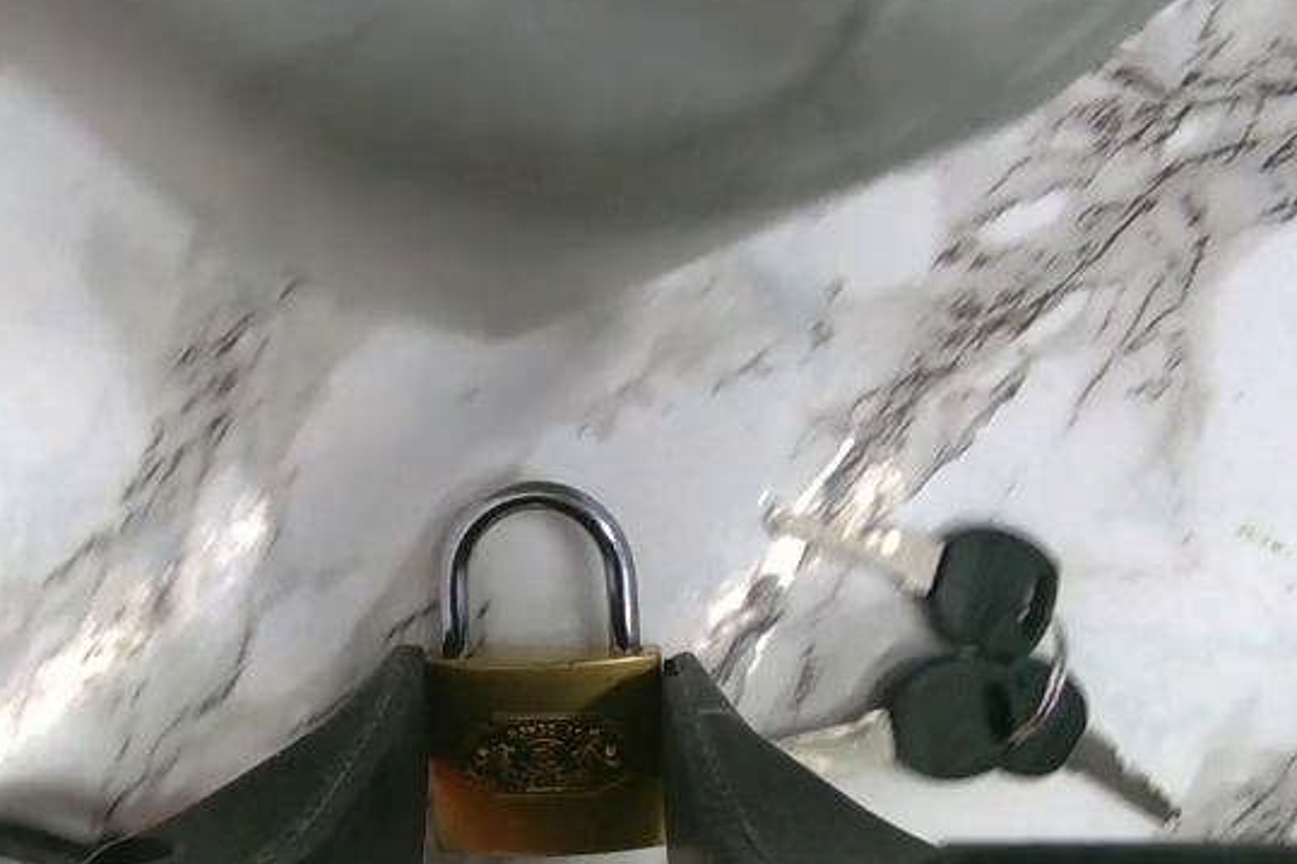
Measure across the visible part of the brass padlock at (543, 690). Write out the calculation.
Real span: about 5.8 cm
Edges: (539, 482), (547, 852)
Apparent span = sqrt((547 - 539)^2 + (852 - 482)^2) = 370 px
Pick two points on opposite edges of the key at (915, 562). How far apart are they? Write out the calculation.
Real span: about 5.5 cm
Edges: (772, 507), (1053, 615)
Apparent span = sqrt((1053 - 772)^2 + (615 - 507)^2) = 301 px
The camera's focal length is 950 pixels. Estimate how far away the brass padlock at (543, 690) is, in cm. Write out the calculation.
Distance from the camera = focal length * real span / apparent span = 950 * 5.8 / 370 = 14.9 cm
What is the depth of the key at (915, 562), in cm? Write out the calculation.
Distance from the camera = focal length * real span / apparent span = 950 * 5.5 / 301 = 17.4 cm
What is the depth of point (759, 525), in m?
0.161
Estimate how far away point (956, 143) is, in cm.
15.8
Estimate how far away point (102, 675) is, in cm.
14.5
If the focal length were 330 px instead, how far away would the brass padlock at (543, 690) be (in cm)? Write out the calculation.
Distance from the camera = focal length * real span / apparent span = 330 * 5.8 / 370 = 5.2 cm
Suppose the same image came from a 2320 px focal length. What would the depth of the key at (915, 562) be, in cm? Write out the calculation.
Distance from the camera = focal length * real span / apparent span = 2320 * 5.5 / 301 = 42.4 cm
